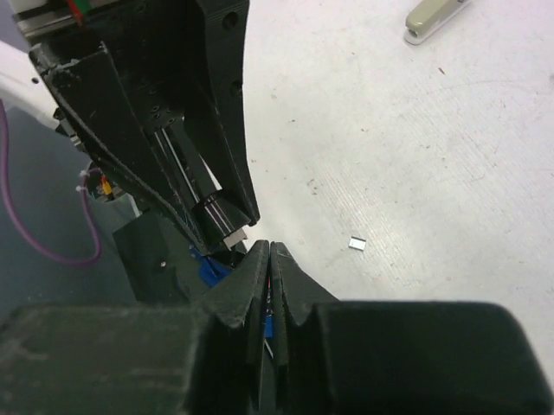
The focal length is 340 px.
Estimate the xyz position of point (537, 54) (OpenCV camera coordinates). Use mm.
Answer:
(330, -191, 425)

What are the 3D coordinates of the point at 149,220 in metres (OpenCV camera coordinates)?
(-0.184, 0.021, 0.498)

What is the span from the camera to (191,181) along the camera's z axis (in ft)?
0.58

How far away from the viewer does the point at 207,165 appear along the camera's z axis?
0.624 feet

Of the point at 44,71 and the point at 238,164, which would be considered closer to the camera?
the point at 44,71

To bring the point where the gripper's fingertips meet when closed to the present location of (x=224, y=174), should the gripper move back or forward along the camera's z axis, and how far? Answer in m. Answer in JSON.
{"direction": "forward", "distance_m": 0.035}

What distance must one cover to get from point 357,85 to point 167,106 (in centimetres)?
38.1

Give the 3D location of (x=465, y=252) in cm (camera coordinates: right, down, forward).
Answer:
(21.6, 5.2, 38.4)

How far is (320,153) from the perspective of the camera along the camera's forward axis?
46.1cm

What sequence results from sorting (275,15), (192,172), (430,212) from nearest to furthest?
(192,172) < (430,212) < (275,15)

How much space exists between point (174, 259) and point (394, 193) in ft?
1.00

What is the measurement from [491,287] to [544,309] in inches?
2.01

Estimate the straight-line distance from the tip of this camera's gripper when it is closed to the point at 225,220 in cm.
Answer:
4.2

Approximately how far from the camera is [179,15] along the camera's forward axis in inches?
5.04

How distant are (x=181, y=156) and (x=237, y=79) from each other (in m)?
0.05

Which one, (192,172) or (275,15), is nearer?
(192,172)

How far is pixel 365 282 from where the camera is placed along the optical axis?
1.316ft

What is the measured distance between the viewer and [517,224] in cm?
37.8

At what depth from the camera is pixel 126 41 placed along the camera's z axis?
12.3cm

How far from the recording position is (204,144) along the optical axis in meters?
0.18

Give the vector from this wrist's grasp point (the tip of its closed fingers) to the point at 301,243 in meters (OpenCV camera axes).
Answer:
(0.036, 0.028, 0.284)

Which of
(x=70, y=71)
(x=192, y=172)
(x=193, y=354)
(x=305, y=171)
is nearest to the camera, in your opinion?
(x=193, y=354)

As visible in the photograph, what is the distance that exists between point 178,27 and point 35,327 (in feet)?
0.42

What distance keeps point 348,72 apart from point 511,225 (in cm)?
28.7

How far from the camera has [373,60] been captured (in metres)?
0.48

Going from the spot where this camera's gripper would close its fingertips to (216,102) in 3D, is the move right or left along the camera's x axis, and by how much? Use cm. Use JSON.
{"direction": "left", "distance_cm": 2.4}

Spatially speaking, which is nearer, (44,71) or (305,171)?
(44,71)
